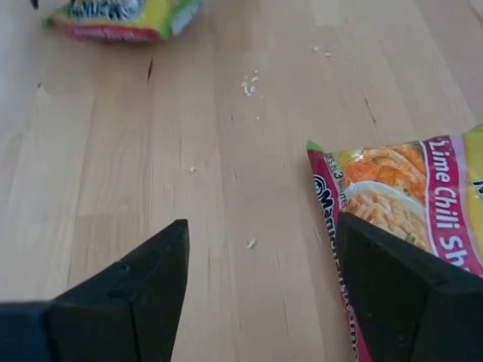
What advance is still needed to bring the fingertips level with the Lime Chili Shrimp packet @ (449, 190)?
I'd say 5.3 centimeters.
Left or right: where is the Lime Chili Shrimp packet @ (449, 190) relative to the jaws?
right
